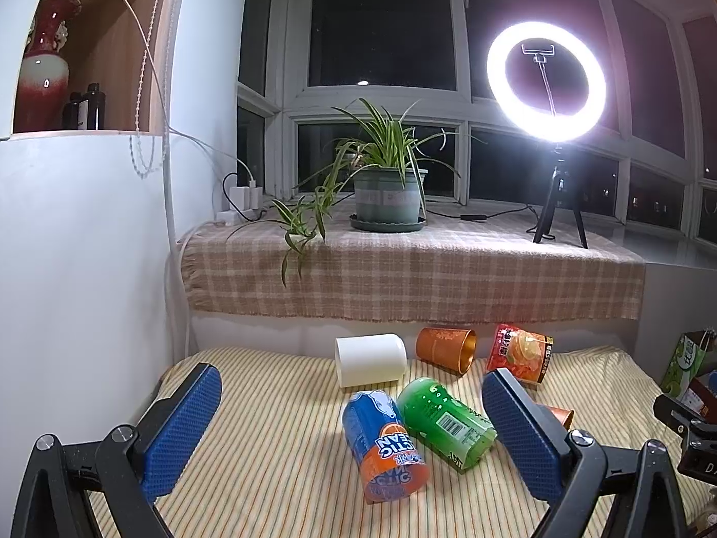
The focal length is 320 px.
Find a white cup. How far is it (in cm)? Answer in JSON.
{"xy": [371, 360], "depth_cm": 42.0}
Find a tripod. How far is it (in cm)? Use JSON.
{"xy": [548, 88], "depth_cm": 44.4}
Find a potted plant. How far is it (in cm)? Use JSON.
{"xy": [386, 196], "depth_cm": 54.5}
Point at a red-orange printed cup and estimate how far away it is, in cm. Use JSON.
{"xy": [520, 352], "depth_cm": 40.2}
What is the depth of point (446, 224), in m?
0.653
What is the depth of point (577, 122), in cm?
43.8
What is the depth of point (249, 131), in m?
0.945
